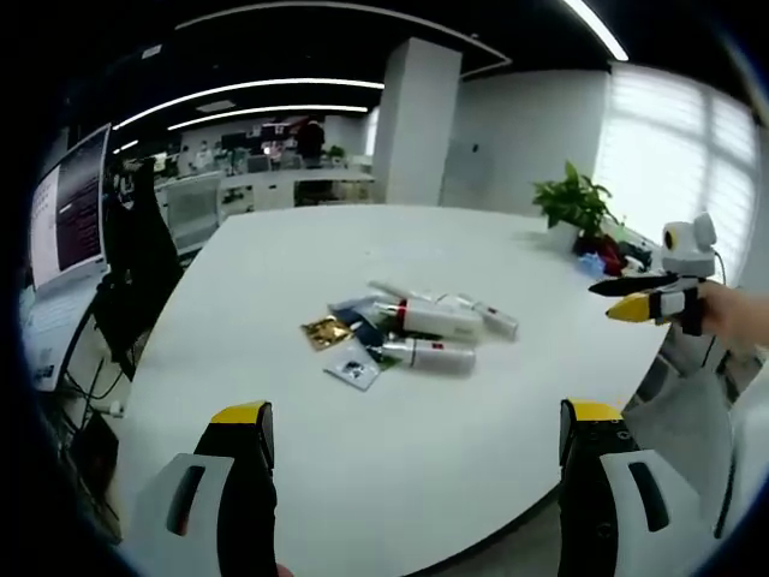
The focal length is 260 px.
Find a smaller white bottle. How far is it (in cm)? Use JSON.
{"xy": [415, 315], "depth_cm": 36.4}
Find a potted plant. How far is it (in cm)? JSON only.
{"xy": [572, 204], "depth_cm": 79.9}
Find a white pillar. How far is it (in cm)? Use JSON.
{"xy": [417, 105], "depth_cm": 219.6}
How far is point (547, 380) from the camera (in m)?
0.320
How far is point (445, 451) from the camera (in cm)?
22.4
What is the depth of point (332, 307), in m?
0.408
